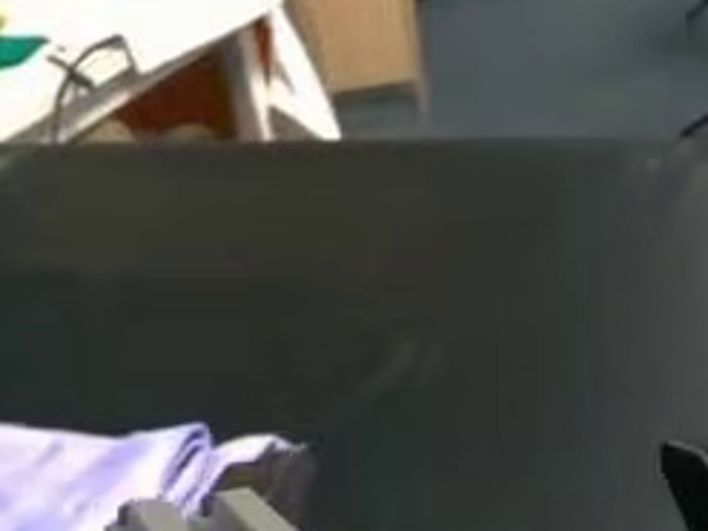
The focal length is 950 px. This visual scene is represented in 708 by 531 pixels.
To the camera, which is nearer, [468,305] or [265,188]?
[468,305]

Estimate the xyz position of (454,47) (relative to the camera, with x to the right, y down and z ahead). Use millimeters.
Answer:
(366, -786, 3373)

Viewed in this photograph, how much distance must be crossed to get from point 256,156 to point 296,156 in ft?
0.114

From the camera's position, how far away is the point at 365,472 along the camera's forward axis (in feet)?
1.300

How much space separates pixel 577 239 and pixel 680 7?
311.5cm

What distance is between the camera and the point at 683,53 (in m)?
2.916

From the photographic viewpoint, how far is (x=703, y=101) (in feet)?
8.421

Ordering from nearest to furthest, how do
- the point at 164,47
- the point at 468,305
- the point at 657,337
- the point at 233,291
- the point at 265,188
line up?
1. the point at 657,337
2. the point at 468,305
3. the point at 233,291
4. the point at 265,188
5. the point at 164,47

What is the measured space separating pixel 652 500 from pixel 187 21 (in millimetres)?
978

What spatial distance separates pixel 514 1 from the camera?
372.5 centimetres

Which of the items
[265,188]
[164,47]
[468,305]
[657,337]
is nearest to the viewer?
[657,337]

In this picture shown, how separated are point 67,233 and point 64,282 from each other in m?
0.073

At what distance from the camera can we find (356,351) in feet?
1.548

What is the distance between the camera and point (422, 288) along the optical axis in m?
0.508

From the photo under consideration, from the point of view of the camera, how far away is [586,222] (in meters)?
0.530

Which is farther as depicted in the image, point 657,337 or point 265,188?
point 265,188

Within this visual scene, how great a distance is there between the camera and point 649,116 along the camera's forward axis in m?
2.565

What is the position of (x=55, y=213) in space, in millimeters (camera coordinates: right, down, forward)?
(-213, -38, 704)

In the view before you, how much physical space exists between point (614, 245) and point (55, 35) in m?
0.886

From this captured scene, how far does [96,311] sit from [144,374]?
0.086m

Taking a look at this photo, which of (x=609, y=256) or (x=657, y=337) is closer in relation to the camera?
(x=657, y=337)

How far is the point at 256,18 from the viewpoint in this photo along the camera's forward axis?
1.356 meters

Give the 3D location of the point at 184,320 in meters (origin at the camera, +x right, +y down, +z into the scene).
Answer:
(-0.092, 0.030, 0.536)
